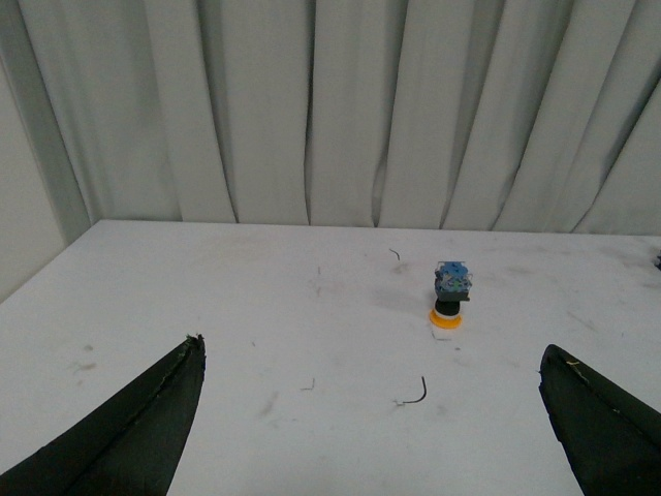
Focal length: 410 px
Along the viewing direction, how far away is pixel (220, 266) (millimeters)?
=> 605 millimeters
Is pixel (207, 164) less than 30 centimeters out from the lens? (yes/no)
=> no
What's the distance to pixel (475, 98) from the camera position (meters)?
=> 0.574 meters
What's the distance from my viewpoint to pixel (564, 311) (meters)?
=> 0.532 meters
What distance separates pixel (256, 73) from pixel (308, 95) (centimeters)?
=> 7.5 centimeters
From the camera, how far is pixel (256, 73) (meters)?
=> 0.554 meters
